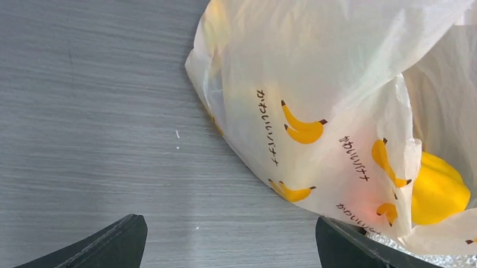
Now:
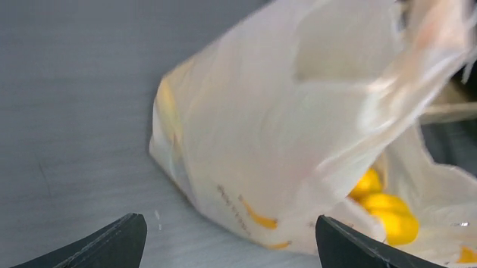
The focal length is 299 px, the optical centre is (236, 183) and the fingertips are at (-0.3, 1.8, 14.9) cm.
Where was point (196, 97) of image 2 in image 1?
out of view
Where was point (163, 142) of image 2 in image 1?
[202, 54]
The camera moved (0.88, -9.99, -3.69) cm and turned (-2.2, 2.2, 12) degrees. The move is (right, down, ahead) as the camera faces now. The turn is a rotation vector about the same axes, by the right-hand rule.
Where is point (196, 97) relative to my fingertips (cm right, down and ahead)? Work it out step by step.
Same point in image 1: out of view, so can't triangulate
Estimated depth ≈ 29.6 cm
Right of the camera = (x − centre x) × depth ÷ focal length = (196 − 236) × 29.6 ÷ 299 = -4.0 cm
Down from the camera = (y − centre y) × depth ÷ focal length = (97 − 183) × 29.6 ÷ 299 = -8.5 cm
From the fingertips = (right, down, depth) − fingertips = (-4.0, -8.5, 29.6) − (-0.3, 1.8, 14.9) = (-3.7, -10.3, 14.7) cm
Is that point where the fingertips would close? no
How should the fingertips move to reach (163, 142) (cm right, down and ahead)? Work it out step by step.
Same point in image 1: (202, 54)
Lens distortion: small
With the camera's turn undone = (202, 54) rotated by (2.2, -2.2, -12) degrees = (162, 51)
Parallax in y = 51 − 142 = -91 px
Pixels from centre = 51 − 183 = -132 px
Depth = (focal length × move down − pixels from centre × move ahead) ÷ parallax = (299 × (-9.99) − (-132) × (-3.69)) ÷ (-91) = (-2987.01 − 487.08) ÷ (-91) = -3474.09 ÷ (-91) = 38.2 cm
Right of the camera = (x − centre x) × depth ÷ focal length = (163 − 236) × 38.2 ÷ 299 = -9.3 cm
Down from the camera = (y − centre y) × depth ÷ focal length = (142 − 183) × 38.2 ÷ 299 = -5.2 cm
From the fingertips = (right, down, depth) − fingertips = (-9.3, -5.2, 38.2) − (-0.3, 1.8, 14.9) = (-9.0, -7.0, 23.3) cm
Is that point where the fingertips would close? no
